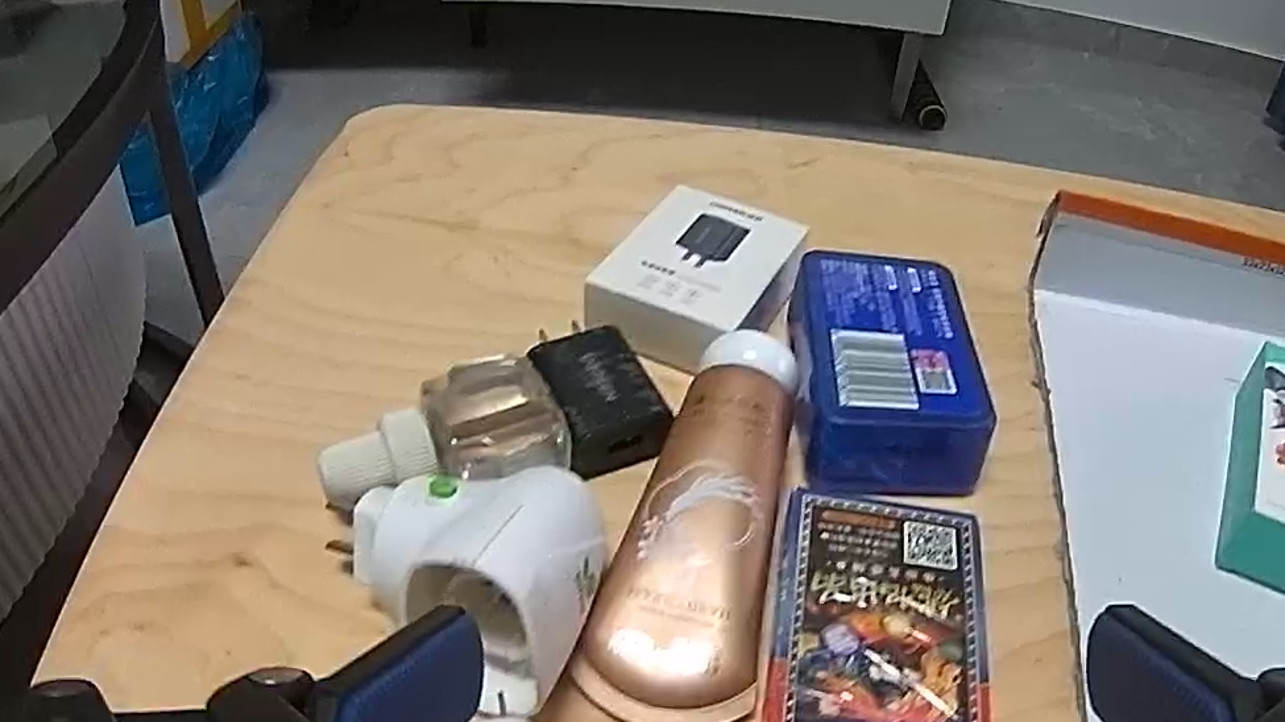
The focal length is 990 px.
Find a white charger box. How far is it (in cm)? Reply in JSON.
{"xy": [695, 269], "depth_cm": 35.1}
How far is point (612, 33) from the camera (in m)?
1.41
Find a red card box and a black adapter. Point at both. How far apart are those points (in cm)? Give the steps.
Red card box: pixel (879, 635), depth ~ 25.8 cm
Black adapter: pixel (602, 397), depth ~ 30.6 cm
Offset in the image plane ~ 10.4 cm
Depth offset = 30.6 - 25.8 = 4.8 cm
Straight-line distance = sqrt(offset in the image plane**2 + depth offset**2) = sqrt(10.4**2 + 4.8**2) = 11.5 cm
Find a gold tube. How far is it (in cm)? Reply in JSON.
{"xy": [695, 534], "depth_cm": 27.1}
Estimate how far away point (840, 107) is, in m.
1.33
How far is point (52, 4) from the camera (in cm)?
41.3
